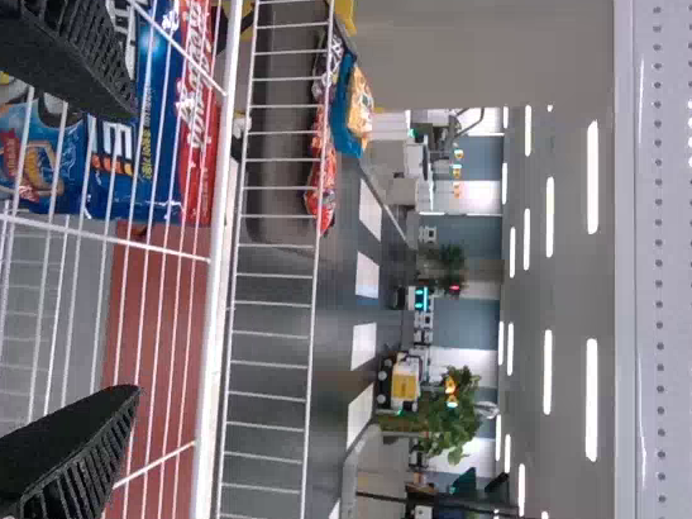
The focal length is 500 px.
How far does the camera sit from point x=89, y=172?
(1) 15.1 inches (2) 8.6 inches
1
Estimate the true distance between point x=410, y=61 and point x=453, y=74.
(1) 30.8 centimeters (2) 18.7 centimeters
2
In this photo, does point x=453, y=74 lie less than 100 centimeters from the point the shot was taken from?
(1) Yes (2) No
2
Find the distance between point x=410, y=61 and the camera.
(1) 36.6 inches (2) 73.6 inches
2
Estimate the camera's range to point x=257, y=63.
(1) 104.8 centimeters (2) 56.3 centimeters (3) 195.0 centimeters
1
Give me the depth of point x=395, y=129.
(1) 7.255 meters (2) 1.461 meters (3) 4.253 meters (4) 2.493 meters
4
